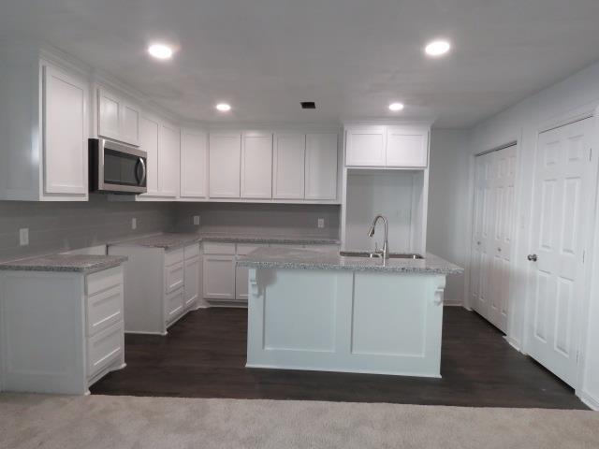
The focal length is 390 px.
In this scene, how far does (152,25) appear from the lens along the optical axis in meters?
2.23

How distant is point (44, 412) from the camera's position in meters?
2.40

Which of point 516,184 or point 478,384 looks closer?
point 478,384

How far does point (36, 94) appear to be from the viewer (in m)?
2.49

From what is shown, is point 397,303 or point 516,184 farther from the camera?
point 516,184

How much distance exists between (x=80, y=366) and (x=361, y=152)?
3411 millimetres

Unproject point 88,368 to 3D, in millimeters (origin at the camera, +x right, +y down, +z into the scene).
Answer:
(-1428, 972, 2646)

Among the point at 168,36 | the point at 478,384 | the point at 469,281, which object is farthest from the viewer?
the point at 469,281

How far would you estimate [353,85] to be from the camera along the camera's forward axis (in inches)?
128

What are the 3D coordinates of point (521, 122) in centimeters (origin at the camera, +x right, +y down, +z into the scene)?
(208, -96, 366)

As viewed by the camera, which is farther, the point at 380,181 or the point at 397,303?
the point at 380,181

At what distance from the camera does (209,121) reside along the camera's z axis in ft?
15.9

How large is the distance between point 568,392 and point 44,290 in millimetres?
3694

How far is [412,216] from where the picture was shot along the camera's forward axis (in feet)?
16.5

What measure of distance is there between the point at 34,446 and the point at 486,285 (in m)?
4.29

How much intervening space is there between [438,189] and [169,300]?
3.52 m

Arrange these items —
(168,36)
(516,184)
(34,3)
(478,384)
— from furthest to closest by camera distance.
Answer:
1. (516,184)
2. (478,384)
3. (168,36)
4. (34,3)

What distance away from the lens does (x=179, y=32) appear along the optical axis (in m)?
2.30

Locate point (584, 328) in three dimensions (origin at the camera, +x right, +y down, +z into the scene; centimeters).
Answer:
(197, 72, 271)

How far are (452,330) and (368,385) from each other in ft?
5.48

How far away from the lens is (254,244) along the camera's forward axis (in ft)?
15.8

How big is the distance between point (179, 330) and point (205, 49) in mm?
2745

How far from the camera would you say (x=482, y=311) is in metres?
4.54
